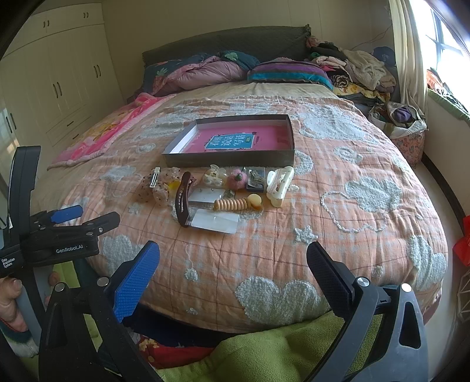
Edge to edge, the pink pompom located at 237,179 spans 36 mm.
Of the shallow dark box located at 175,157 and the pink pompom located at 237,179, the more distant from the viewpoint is the shallow dark box.
